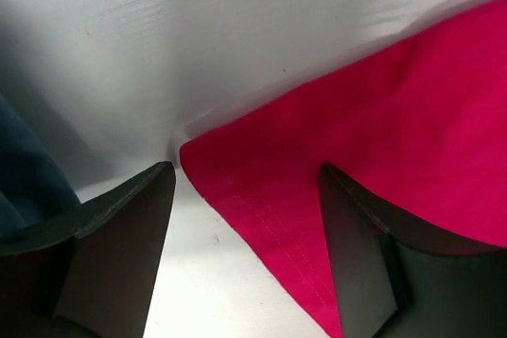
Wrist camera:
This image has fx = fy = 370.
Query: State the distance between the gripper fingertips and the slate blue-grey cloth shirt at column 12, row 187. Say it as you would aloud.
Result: eight centimetres
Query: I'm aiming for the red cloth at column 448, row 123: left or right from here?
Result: right
